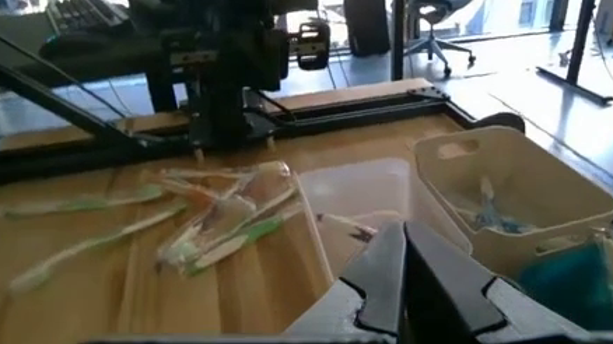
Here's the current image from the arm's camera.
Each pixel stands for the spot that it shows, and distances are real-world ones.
* **range point x=545, y=167 to point x=427, y=56:** 10.9 ft
* **camera depth of point x=388, y=37:** 11.4 ft
* **point x=545, y=167 depth value:** 1.6 ft
* **point x=389, y=216 camera distance:** 1.7 ft
